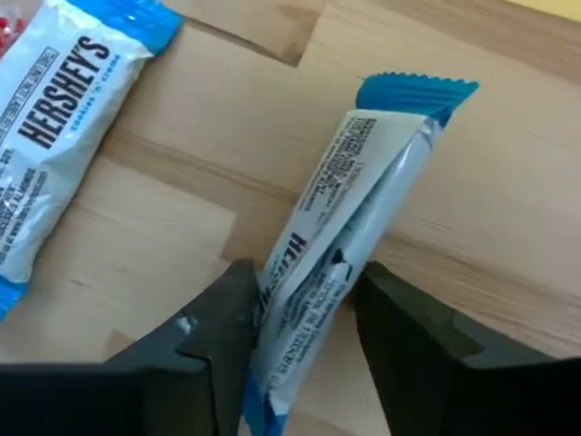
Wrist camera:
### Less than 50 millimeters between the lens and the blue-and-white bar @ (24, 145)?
no

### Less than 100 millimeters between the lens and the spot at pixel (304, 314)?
yes

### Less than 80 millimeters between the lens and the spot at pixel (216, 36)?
no

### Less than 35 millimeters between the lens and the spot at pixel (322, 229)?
no

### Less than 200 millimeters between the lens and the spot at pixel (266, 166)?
yes

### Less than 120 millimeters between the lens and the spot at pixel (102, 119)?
yes

